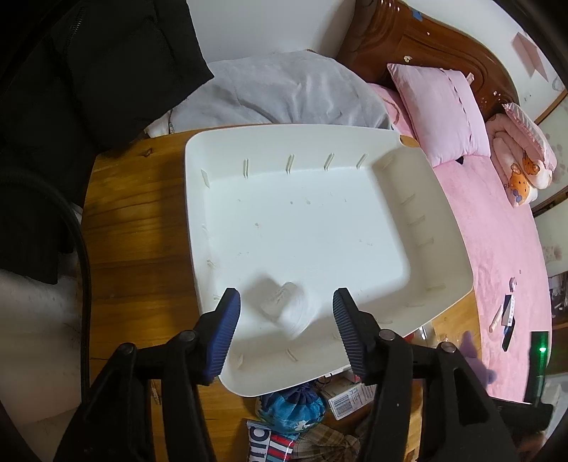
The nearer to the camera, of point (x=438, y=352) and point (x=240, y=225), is point (x=438, y=352).
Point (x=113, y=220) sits 23.7 centimetres from the camera.
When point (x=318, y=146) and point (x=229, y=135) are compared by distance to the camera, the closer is point (x=229, y=135).
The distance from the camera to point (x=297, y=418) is 16.2 centimetres.
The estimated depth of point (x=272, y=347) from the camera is 20.1 centimetres.
